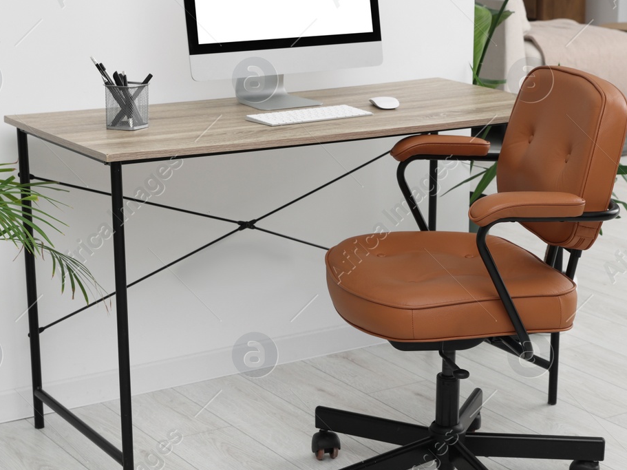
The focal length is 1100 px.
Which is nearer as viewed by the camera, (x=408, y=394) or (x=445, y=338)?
(x=445, y=338)

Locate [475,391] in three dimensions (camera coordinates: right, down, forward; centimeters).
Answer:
(39, 38, 263)

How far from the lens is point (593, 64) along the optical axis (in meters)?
6.03

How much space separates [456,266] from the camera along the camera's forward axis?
7.74 ft

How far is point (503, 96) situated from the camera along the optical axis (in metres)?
2.94

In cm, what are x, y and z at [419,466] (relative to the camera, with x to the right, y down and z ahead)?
(25, 54, 255)

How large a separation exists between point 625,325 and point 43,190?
5.99 feet

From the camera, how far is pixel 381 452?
8.62ft

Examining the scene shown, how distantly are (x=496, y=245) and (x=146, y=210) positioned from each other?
948 millimetres

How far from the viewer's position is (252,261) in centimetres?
311

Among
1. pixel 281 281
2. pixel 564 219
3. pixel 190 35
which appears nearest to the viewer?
pixel 564 219

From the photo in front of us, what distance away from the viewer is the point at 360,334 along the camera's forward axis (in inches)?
130

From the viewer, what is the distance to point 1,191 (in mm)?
2328

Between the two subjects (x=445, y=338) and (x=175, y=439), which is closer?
(x=445, y=338)

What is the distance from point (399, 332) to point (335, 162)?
1109 mm

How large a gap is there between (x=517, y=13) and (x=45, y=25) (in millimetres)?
3717

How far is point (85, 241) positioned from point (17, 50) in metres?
0.51

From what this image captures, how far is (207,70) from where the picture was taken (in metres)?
2.64

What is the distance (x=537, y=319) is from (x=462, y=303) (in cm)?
16

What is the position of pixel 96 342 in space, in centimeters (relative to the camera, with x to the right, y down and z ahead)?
(-57, 28, 293)

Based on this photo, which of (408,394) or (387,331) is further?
(408,394)

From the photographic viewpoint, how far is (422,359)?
3257 mm

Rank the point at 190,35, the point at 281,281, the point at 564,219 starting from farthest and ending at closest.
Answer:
1. the point at 281,281
2. the point at 190,35
3. the point at 564,219
